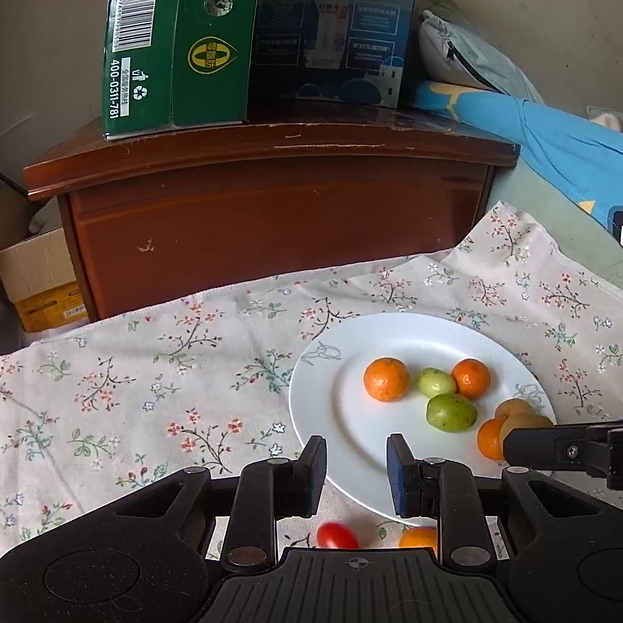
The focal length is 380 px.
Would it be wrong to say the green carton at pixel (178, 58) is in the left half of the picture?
no
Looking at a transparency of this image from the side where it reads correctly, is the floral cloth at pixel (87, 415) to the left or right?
left
